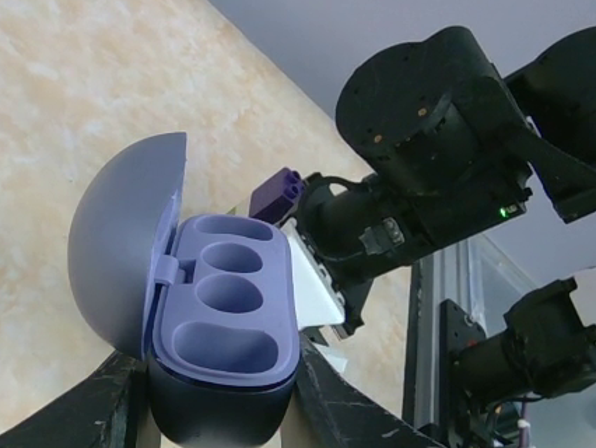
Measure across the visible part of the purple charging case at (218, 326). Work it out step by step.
Physical size ≈ 6.0 cm
Endpoints: (106, 163), (281, 418)
Size in the image = √((281 − 106)² + (418 − 163)²) = 309 px
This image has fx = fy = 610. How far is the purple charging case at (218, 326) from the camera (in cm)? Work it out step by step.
Distance from the camera = focal length × physical size ÷ size in the image = 610 × 6.0 ÷ 309 = 11.8 cm
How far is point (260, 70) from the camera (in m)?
0.685
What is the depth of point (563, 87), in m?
0.282
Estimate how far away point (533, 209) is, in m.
0.822
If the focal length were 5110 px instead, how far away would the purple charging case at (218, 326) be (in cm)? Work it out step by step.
Distance from the camera = focal length × physical size ÷ size in the image = 5110 × 6.0 ÷ 309 = 99.2 cm
